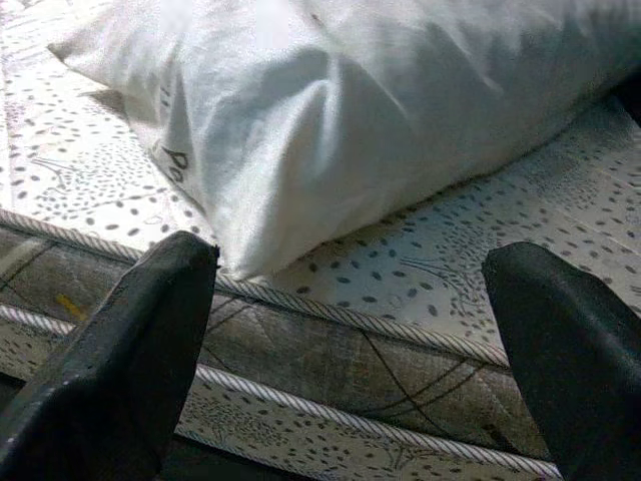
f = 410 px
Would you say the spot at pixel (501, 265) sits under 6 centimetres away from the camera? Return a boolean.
False

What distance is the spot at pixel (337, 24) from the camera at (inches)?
8.9 inches

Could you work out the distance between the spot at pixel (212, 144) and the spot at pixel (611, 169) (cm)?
39.7 centimetres

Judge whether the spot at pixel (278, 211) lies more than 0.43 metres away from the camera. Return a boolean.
False

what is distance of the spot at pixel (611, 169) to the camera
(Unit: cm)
41.1 centimetres

